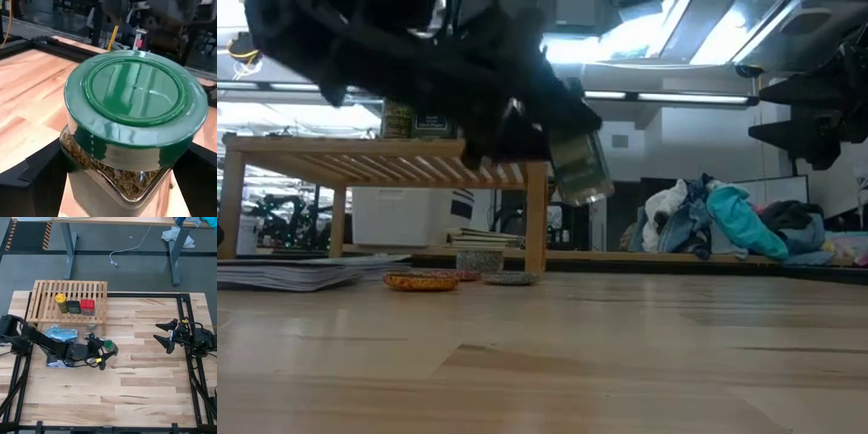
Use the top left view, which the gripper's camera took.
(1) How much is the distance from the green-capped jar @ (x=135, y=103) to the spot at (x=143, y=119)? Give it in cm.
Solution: 0.8 cm
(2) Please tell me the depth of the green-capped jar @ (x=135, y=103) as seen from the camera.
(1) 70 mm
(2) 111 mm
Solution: (1) 70 mm
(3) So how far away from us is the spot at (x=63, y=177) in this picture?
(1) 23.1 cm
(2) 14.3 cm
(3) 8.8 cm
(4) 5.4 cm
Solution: (3) 8.8 cm
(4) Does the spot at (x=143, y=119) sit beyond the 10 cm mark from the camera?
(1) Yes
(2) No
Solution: (2) No
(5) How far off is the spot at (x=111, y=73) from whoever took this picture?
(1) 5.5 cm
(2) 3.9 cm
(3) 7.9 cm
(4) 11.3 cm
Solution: (3) 7.9 cm
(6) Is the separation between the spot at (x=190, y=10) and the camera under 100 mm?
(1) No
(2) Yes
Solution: (1) No
